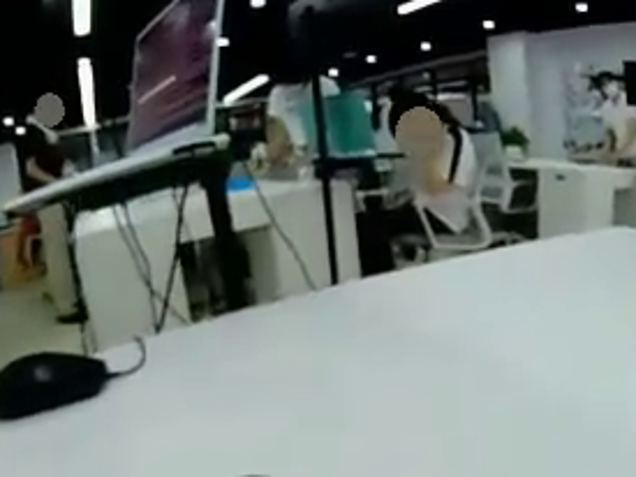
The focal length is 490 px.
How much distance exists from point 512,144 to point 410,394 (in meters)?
4.13

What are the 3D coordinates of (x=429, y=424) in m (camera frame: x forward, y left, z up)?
(0.252, -0.062, -0.101)

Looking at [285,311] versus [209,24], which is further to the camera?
[209,24]

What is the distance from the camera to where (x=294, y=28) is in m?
1.89

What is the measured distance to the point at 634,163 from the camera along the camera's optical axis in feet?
12.02

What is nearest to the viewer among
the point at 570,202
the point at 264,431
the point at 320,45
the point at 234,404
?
the point at 264,431

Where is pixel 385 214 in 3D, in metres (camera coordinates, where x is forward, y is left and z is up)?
(2.285, -0.309, 0.119)

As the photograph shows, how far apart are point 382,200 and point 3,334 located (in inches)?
115.80

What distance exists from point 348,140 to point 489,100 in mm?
4613

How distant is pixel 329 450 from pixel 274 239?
5.913 ft

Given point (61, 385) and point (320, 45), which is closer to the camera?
point (61, 385)

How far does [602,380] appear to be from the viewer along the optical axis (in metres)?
0.28

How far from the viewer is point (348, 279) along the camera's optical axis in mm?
2196

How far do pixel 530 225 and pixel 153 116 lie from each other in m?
3.33

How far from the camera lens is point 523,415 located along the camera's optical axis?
248 millimetres

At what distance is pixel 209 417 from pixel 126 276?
1.74 metres

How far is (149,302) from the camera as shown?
1.89 meters

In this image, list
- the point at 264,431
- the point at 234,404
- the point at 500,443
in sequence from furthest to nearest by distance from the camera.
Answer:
the point at 234,404, the point at 264,431, the point at 500,443

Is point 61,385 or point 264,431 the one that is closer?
point 264,431

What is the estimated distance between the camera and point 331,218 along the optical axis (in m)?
1.91

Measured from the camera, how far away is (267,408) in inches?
11.40

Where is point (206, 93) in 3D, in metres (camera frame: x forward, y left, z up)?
(0.547, 0.125, 0.174)

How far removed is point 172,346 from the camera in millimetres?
417
